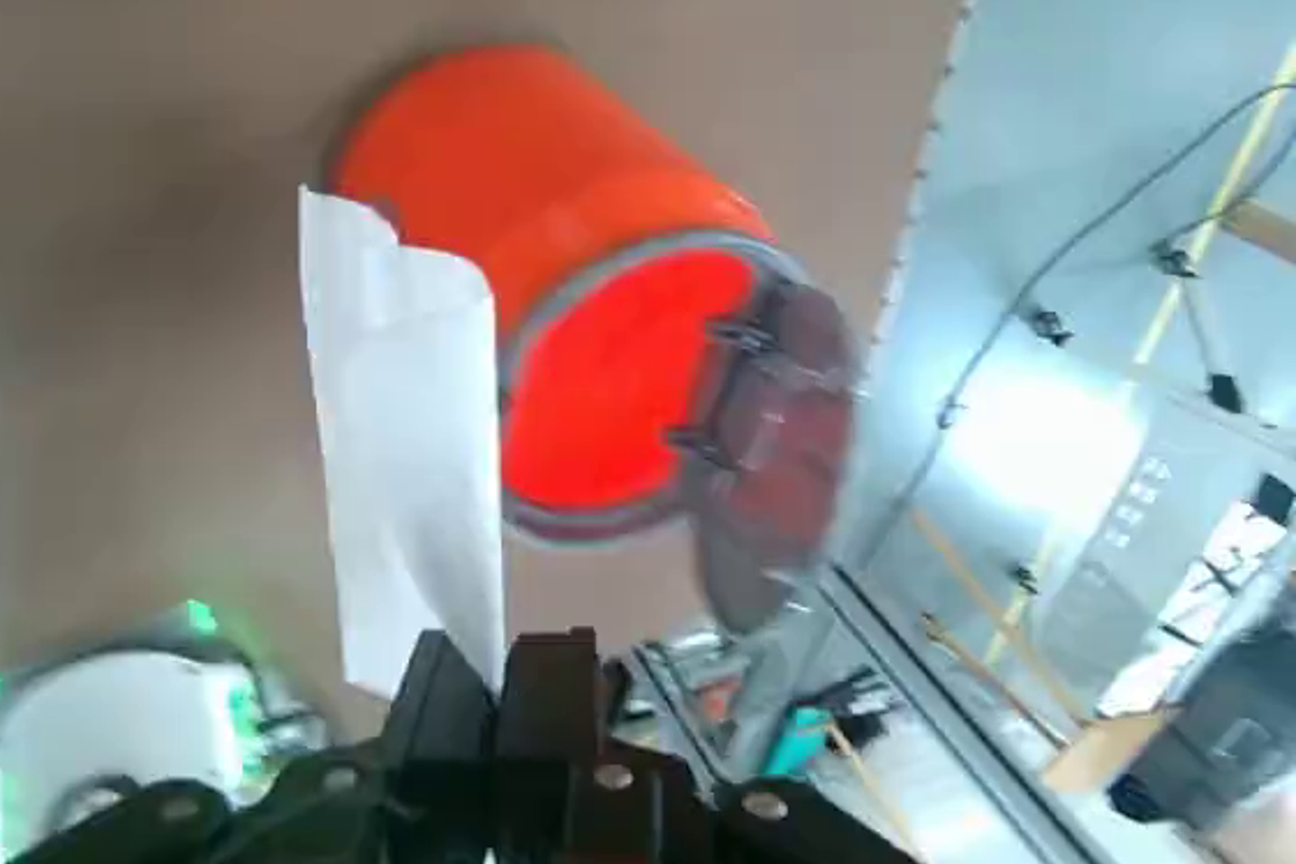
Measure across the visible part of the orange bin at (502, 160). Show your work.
Real span ~ 21.1 cm
Edge pixels: (469, 52), (671, 428)
Apparent span = sqrt((671 - 469)**2 + (428 - 52)**2) = 427 px
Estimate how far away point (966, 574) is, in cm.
299.0
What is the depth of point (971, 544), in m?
2.890
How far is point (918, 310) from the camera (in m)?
2.030
